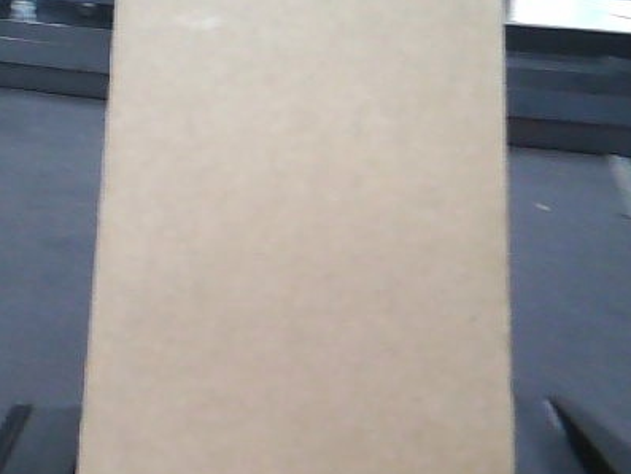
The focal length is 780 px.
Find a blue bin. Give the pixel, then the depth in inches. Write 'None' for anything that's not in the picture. None
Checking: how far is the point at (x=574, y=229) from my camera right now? 34.6 in
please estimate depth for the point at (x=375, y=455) 3.3 in
